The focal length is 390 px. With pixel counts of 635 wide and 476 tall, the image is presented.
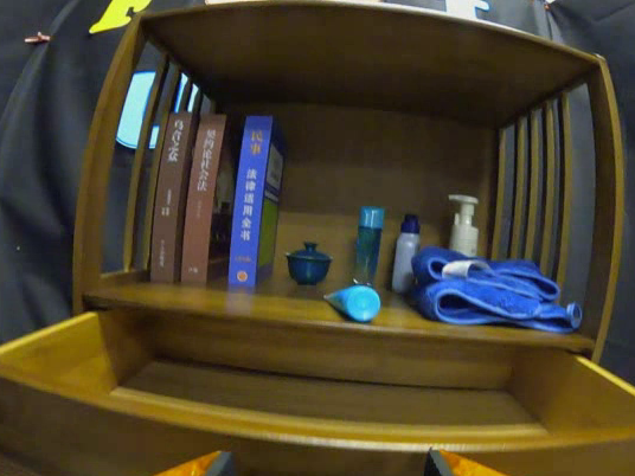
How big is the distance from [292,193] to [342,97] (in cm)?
20.1

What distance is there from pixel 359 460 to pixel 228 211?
1.489 ft

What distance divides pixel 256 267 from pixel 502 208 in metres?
0.403

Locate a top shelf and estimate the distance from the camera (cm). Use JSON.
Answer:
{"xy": [373, 53], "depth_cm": 43.5}

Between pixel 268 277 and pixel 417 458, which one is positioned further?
pixel 268 277

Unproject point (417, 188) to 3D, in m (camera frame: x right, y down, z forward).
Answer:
(0.161, -0.096, 0.621)

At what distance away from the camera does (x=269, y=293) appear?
0.425m

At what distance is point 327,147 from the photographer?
0.630 metres

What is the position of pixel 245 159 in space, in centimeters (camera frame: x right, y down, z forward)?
(-8.9, -11.5, 47.5)

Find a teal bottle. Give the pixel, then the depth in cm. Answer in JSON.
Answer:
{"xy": [370, 242], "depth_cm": 53.2}

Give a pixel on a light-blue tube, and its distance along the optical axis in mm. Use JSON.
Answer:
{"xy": [356, 302], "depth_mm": 313}

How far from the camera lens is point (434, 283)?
355mm

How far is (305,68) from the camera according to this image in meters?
0.496

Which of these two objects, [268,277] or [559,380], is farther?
[268,277]

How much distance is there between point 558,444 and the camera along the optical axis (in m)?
0.123

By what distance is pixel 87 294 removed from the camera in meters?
0.304

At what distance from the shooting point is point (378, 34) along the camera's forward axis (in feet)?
1.256

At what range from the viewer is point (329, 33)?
1.289 feet

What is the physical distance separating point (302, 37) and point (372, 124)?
0.255m

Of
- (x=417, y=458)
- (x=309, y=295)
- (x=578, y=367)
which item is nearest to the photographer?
(x=417, y=458)

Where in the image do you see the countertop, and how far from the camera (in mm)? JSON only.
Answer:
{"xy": [231, 306], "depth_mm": 339}

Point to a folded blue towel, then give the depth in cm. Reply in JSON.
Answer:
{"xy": [492, 291], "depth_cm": 33.2}

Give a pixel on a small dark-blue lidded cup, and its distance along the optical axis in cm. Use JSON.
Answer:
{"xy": [309, 265], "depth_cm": 50.4}
